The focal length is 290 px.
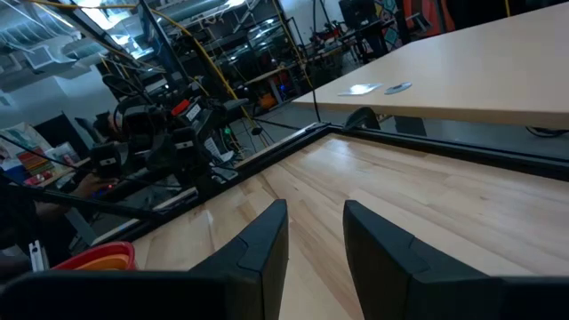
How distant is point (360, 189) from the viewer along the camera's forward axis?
1.579 feet

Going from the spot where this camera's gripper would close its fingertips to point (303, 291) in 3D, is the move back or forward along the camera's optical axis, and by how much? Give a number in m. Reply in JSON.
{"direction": "forward", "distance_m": 0.219}

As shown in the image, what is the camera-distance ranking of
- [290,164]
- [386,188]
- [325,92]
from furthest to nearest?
[325,92] → [290,164] → [386,188]

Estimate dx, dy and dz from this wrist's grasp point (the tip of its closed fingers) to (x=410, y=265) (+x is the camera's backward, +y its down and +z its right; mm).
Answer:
(48, 4, 16)

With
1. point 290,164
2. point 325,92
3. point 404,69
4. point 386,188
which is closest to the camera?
point 386,188

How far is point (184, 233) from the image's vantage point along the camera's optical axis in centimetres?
61.6

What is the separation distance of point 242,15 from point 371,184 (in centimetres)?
543.8

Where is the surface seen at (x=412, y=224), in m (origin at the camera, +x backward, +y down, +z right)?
(-0.355, 0.078, 0.155)

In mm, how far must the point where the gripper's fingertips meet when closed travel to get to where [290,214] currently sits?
403

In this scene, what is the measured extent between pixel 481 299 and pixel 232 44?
18.400 ft

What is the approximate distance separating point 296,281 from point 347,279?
2.53 inches

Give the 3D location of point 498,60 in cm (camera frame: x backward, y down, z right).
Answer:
(-66.3, -23.4, 49.4)

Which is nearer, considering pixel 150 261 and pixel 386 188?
pixel 386 188

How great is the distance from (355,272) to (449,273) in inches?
1.51

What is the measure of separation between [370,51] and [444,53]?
12.240 feet

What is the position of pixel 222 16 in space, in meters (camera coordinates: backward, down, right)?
(-5.093, -2.575, -1.129)

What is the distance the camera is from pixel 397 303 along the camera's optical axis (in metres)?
0.065

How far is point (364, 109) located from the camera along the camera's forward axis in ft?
2.550

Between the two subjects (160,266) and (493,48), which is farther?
(493,48)

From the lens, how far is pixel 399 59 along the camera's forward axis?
1227 millimetres

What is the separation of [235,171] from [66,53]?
5185 mm

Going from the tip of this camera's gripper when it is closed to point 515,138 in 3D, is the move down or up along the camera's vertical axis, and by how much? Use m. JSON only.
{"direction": "up", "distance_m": 0.053}

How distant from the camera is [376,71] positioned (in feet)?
3.832

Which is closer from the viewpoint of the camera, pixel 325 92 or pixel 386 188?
pixel 386 188

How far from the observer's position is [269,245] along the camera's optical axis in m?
0.069

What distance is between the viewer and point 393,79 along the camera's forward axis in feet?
3.072

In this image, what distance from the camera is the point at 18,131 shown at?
326.9cm
